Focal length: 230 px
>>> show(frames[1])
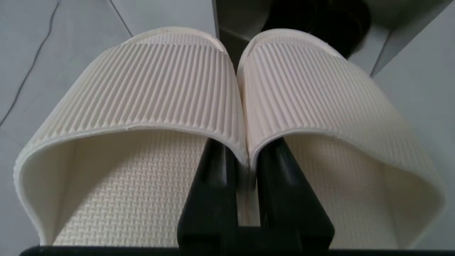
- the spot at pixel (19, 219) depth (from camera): 73.1 cm
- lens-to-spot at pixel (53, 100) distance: 86.3 cm
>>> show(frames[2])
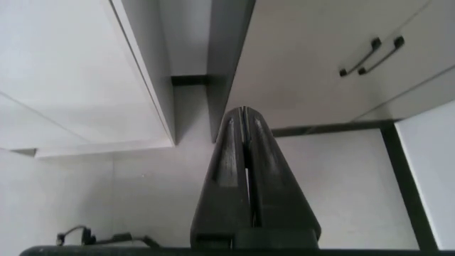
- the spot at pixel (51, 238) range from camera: 82.0 cm
